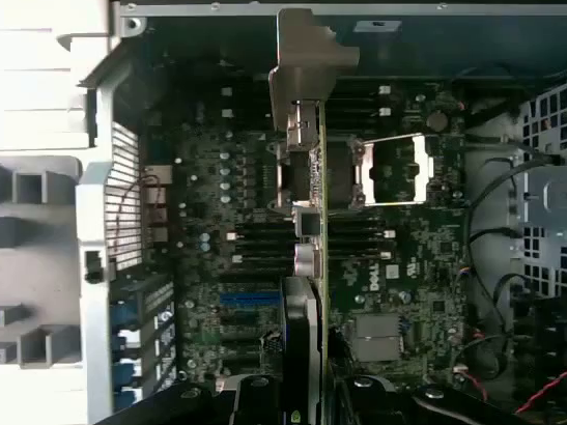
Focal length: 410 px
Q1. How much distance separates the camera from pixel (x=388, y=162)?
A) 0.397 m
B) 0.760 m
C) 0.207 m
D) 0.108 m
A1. A)

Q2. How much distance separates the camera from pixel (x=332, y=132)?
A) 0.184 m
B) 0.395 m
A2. B)

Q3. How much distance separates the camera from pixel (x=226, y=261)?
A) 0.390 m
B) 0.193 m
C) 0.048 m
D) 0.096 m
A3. A)

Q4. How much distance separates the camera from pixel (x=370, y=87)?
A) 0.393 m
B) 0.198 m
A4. A)

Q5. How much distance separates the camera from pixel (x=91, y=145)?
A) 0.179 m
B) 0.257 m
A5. B)

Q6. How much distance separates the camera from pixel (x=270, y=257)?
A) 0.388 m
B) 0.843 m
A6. A)

